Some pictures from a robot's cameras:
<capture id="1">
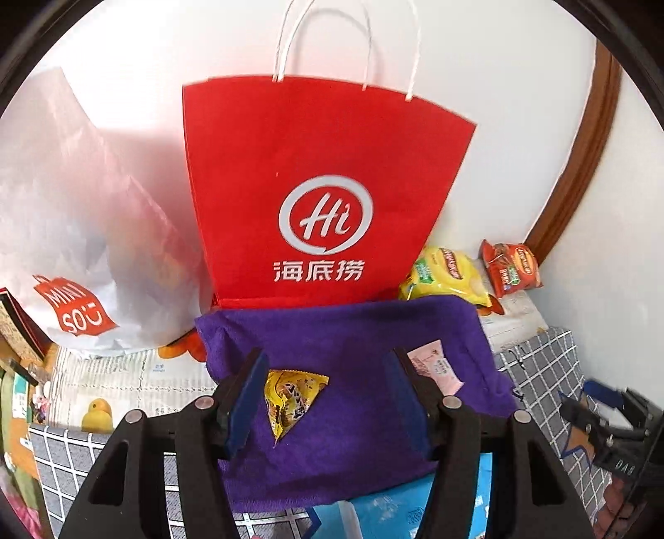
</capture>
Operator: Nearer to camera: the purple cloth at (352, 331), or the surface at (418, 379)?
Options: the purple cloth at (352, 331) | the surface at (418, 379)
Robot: the surface at (418, 379)
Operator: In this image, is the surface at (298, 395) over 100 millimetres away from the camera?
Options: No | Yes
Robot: Yes
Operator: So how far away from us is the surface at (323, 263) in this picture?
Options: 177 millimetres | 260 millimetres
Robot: 260 millimetres
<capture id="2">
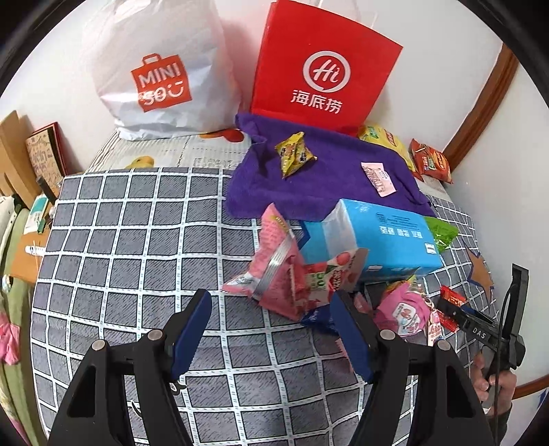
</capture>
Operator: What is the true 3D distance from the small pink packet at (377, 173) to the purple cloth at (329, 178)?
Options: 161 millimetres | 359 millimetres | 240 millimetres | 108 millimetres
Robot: 108 millimetres
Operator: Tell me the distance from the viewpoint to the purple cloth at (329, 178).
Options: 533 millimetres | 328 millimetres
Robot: 328 millimetres
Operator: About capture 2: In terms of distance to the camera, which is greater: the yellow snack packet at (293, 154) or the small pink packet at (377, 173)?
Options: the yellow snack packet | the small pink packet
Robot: the small pink packet
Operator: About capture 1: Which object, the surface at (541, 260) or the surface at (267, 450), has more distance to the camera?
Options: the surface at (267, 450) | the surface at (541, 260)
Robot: the surface at (541, 260)
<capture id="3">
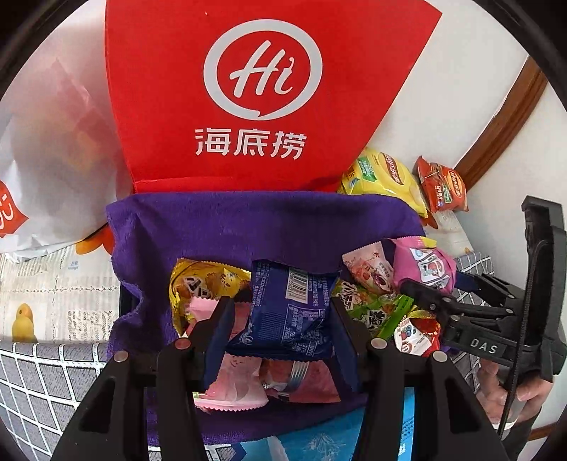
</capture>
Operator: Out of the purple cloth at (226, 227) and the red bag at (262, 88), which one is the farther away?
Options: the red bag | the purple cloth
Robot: the purple cloth
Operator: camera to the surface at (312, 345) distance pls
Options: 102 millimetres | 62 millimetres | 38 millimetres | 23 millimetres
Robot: 102 millimetres
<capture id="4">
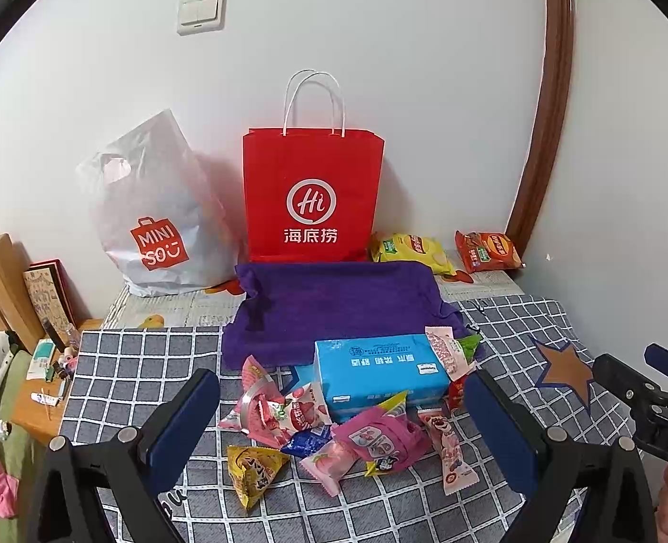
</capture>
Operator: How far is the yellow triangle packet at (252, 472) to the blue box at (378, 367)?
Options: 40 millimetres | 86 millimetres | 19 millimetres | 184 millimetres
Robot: 184 millimetres
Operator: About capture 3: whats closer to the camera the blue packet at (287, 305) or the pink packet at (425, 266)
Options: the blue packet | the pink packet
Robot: the blue packet
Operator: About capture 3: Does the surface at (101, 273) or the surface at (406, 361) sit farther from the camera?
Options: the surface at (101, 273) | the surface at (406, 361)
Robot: the surface at (101, 273)
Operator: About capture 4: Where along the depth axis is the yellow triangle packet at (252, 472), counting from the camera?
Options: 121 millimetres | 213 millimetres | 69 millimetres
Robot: 213 millimetres
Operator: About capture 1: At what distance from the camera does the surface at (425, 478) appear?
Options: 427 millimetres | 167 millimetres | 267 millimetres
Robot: 167 millimetres
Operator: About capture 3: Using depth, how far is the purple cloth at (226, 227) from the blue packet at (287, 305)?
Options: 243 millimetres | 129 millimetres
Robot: 129 millimetres
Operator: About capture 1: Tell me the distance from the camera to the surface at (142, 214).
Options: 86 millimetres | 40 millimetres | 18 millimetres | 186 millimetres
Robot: 186 millimetres
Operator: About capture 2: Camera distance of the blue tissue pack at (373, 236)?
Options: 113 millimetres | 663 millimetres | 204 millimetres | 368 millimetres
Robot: 204 millimetres
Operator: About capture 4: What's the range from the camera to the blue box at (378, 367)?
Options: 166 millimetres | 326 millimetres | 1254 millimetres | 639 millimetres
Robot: 326 millimetres
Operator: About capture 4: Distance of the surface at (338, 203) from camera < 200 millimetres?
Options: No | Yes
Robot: No
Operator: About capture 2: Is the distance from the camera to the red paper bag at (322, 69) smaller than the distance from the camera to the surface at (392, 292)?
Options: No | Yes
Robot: No
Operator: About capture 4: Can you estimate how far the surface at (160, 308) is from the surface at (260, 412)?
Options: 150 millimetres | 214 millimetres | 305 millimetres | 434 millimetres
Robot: 305 millimetres
